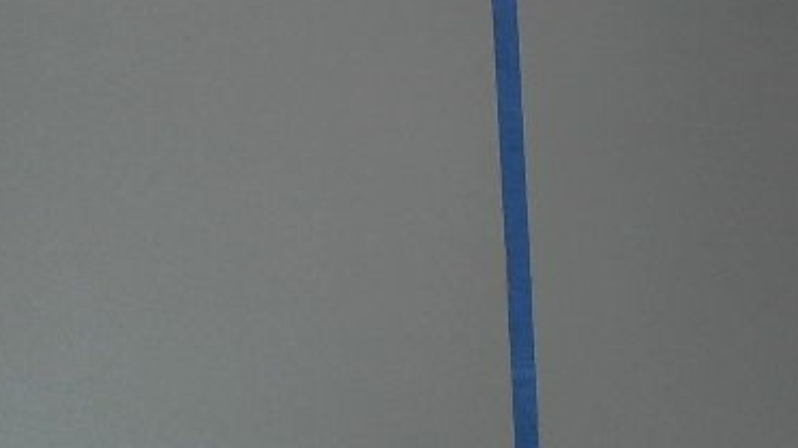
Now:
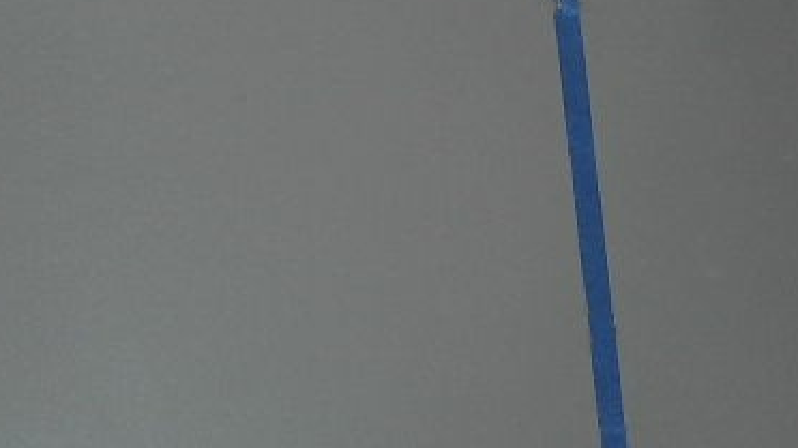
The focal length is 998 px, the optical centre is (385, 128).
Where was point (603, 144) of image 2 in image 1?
[530, 102]
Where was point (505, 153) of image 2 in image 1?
[436, 105]
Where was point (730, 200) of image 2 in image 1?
[646, 161]
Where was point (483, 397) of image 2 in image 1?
[403, 336]
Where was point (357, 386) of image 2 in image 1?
[283, 320]
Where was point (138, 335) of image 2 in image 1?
[76, 261]
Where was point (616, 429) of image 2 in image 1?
[526, 372]
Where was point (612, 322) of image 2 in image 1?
[528, 271]
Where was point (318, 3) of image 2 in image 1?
out of view
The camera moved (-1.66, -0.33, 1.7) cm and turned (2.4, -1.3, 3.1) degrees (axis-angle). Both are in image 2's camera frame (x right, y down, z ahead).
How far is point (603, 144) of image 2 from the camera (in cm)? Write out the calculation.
In image 1: (530, 102)
Lens distortion: small
With the camera's turn undone = (530, 102) rotated by (-2.4, 1.3, -3.1) degrees = (553, 135)
Disparity in x = 553 - 603 = -50 px
Pixels from centre = 553 - 385 = 168 px
Depth = (focal length × move right - pixels from centre × move ahead) / disparity = (998 × (-1.66) - 168 × 1.7) / (-50) = (-1656.68 - 285.6) / (-50) = -1942.28 / (-50) = 38.8 cm
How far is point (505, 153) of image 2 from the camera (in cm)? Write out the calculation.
In image 1: (436, 105)
Lens distortion: small
With the camera's turn undone = (436, 105) rotated by (-2.4, 1.3, -3.1) degrees = (459, 143)
Disparity in x = 459 - 505 = -46 px
Pixels from centre = 459 - 385 = 74 px
Depth = (focal length × move right - pixels from centre × move ahead) / disparity = (998 × (-1.66) - 74 × 1.7) / (-46) = (-1656.68 - 125.8) / (-46) = -1782.48 / (-46) = 38.7 cm
